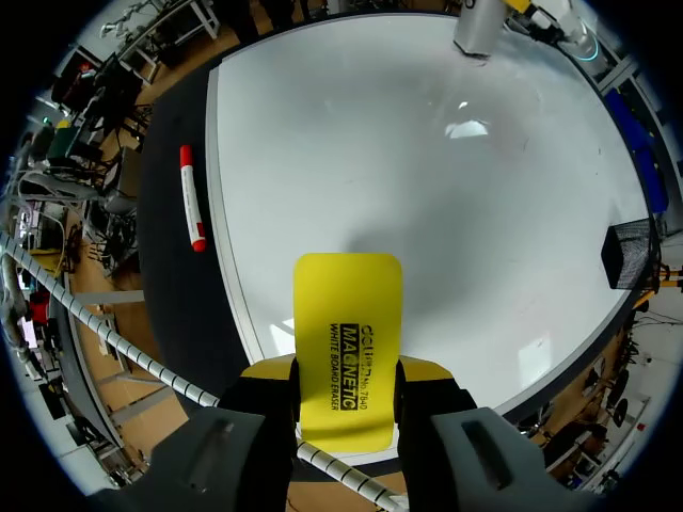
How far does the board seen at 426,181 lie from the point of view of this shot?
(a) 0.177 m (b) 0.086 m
a
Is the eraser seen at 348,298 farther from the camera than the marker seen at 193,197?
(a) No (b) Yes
a
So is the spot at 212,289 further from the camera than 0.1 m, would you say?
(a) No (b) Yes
b
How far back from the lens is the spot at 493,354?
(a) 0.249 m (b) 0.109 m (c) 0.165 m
c
